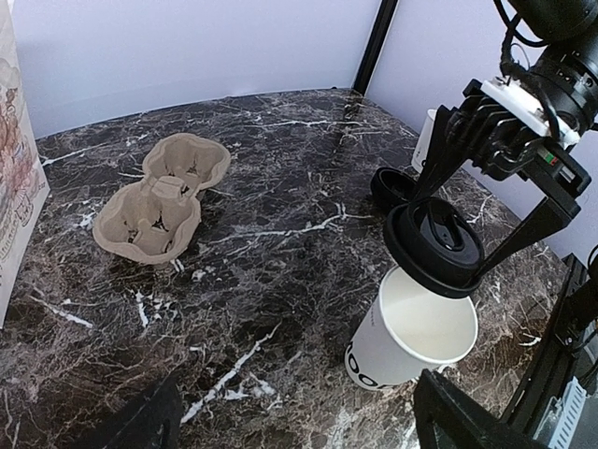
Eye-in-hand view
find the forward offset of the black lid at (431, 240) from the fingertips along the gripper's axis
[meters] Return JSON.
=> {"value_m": 0.117}
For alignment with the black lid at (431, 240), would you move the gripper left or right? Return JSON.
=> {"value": "right"}
